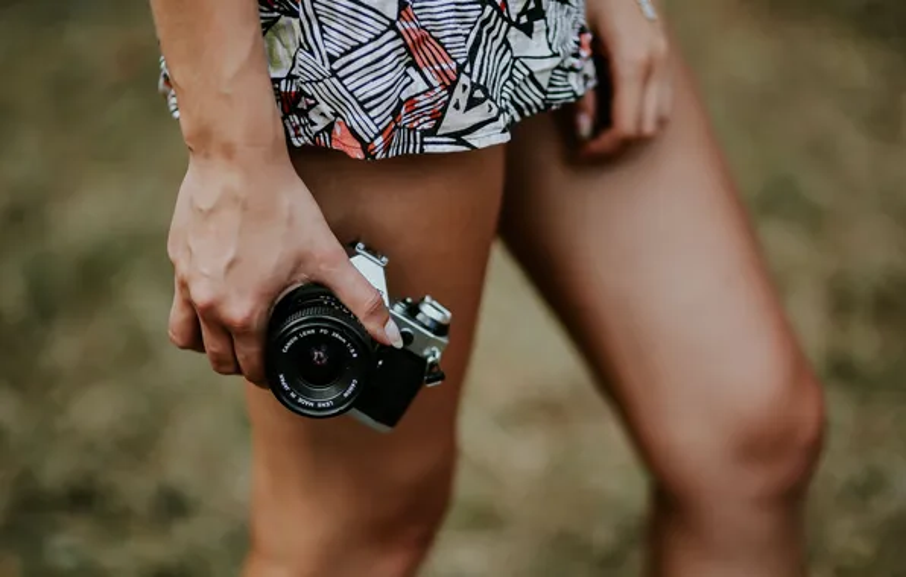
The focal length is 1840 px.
The distance between the lens and point (433, 419) is 117.4 centimeters.
The distance separating the camera lens at (316, 353) and the camera body at (350, 354) is roughly 1.9 centimeters.
The camera's distance to the camera body at (350, 354) comes out to 104.5 centimeters.
A straight line from point (345, 26) to point (262, 182) would be 9.9 centimeters long.
The vector from point (382, 454) to point (433, 419) has a length of 4.3 centimeters.
Measured from the camera, the camera lens at (316, 353) is 104.0 centimeters away.
